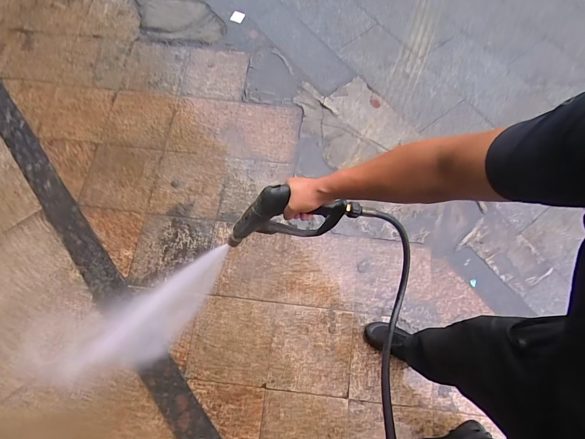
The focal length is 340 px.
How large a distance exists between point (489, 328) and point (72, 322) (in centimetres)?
139.9

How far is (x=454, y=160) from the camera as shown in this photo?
43.3 cm

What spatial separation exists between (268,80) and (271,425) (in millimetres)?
1544

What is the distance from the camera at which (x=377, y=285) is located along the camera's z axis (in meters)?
1.38

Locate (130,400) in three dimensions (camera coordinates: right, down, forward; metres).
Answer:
(-0.583, 0.652, 1.215)

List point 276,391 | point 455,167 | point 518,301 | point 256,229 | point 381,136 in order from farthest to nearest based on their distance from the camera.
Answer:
point 381,136 > point 518,301 > point 276,391 > point 256,229 > point 455,167

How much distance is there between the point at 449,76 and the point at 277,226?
5.281 feet

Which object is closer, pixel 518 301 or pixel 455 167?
pixel 455 167

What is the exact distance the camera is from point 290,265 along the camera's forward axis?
4.567 ft

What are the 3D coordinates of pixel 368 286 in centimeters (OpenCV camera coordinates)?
(31.3, 27.4, 137.7)

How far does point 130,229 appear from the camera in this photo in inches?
56.49

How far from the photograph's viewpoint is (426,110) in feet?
5.61

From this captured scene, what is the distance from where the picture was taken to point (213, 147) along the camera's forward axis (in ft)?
5.18

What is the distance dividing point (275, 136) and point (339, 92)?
442mm

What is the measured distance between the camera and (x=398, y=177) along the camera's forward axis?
51.2 centimetres

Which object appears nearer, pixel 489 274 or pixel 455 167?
pixel 455 167

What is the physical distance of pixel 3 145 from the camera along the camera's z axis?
1.55m

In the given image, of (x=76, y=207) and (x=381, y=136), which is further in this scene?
(x=381, y=136)

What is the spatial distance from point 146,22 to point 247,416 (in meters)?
2.01

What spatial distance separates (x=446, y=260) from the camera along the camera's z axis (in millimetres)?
1424

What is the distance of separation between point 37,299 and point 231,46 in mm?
1514

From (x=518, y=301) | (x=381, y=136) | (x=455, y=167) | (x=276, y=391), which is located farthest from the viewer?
(x=381, y=136)

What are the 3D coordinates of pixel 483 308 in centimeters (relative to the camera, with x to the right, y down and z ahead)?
(78.2, 36.5, 136.6)
